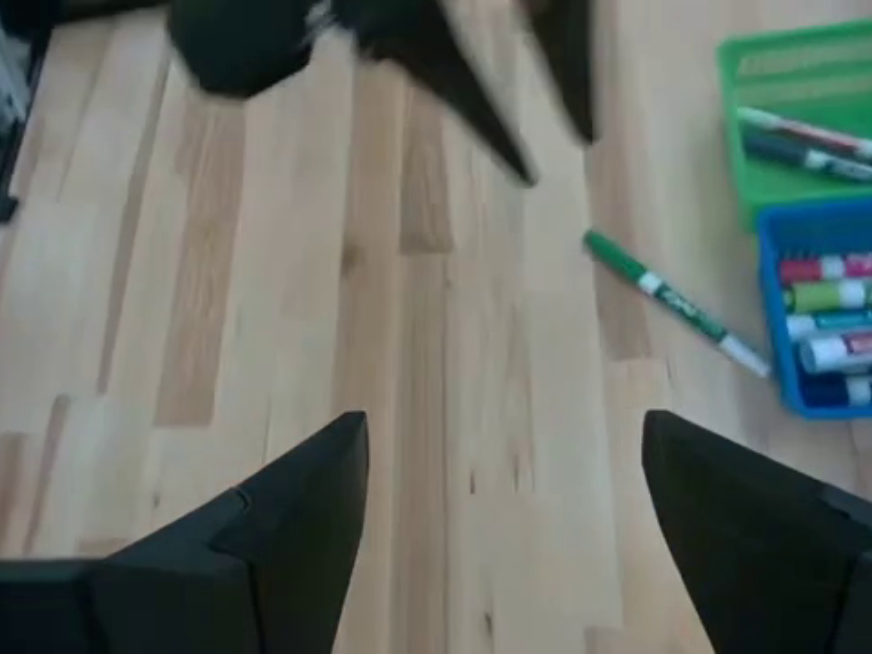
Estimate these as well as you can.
Q1. How far is the white cap seen at (823, 353) beyond where the jaws currently end, along the gripper axis? Report lengths in centimetres.
A1. 18.4 cm

Q2. Would the gripper still be short of the green-and-white marker seen at (605, 251) after advancing 52 cm in the direction it points? Return a boolean.
A2. False

Q3. Which way should I jog the tool to line it up with the green-and-white marker seen at (605, 251), left or right?
A3. Right

